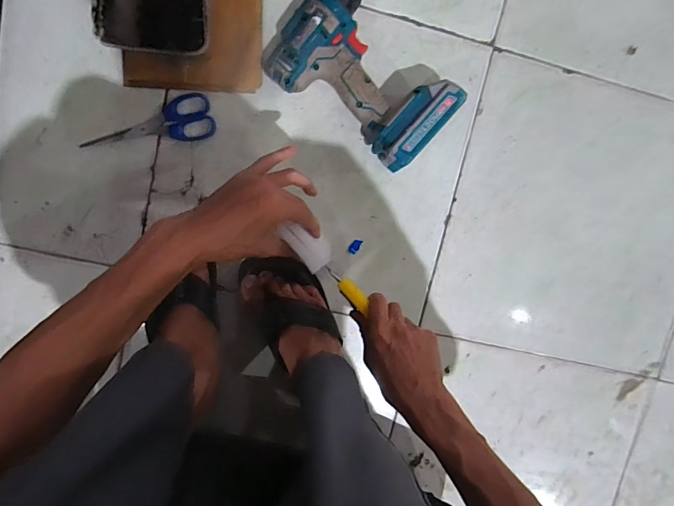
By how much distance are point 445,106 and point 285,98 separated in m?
0.200

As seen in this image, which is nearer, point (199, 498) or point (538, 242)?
point (199, 498)

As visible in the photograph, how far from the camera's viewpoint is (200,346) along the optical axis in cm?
44.6

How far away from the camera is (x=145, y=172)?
491 mm

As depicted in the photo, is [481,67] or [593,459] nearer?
[481,67]

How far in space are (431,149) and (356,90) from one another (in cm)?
13.0

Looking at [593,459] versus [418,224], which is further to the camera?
[593,459]

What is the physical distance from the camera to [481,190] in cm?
52.8

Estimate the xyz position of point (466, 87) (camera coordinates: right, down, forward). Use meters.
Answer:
(0.173, -0.222, 0.507)

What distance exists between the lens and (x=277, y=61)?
44.1 cm

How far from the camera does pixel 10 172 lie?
473mm

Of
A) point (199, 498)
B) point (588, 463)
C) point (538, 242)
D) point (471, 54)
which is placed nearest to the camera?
point (199, 498)

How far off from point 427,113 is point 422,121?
0.035ft

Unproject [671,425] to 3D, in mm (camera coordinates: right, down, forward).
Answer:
(554, 285, 625)

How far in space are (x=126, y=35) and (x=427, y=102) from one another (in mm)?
346

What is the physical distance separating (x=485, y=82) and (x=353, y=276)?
31.6cm

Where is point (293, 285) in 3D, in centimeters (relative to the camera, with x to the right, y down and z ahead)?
(-5.6, 4.3, 49.5)

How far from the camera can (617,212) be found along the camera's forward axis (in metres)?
0.545

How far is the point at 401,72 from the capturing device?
49.8 cm

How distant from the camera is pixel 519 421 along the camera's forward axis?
1.919ft

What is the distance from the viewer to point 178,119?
1.577 ft

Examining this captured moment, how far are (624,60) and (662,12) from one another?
99 mm

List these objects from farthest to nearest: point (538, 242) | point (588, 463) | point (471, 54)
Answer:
point (588, 463) > point (538, 242) > point (471, 54)
